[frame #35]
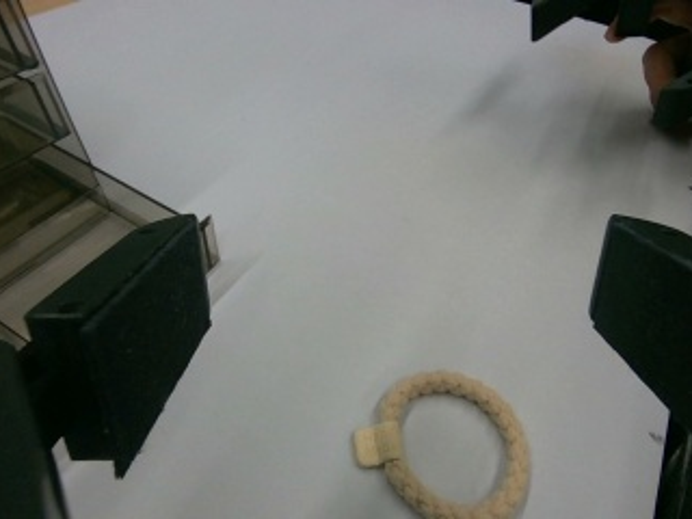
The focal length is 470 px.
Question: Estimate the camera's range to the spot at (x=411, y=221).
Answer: That's 25.4cm.

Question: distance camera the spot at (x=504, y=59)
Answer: Its depth is about 38.8cm.

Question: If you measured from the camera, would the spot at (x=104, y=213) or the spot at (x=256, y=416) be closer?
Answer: The spot at (x=256, y=416) is closer.

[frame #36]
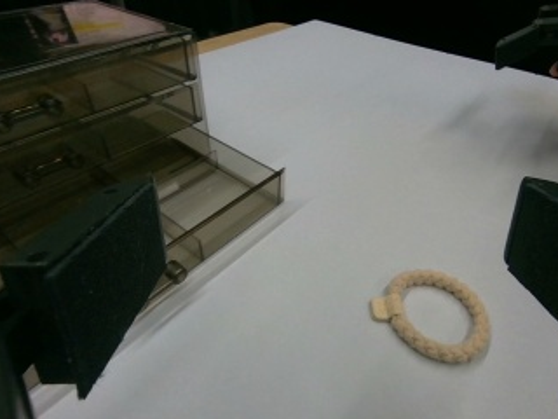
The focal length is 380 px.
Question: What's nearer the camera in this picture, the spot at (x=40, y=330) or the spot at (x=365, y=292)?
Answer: The spot at (x=40, y=330) is in front.

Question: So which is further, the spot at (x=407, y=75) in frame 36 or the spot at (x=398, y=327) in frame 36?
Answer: The spot at (x=407, y=75) in frame 36 is deeper.

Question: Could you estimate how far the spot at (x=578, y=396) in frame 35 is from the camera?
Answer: 19.0cm from the camera.

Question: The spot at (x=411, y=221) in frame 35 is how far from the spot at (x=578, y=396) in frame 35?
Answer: Around 11.8cm, point to point.

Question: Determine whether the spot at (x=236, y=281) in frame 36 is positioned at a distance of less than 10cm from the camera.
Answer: no

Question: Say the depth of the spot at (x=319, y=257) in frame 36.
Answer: Looks like 24.4cm.

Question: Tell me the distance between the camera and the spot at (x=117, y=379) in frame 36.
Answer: 18.6cm.

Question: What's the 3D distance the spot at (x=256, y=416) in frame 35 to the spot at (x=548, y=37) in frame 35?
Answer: About 42.0cm apart.

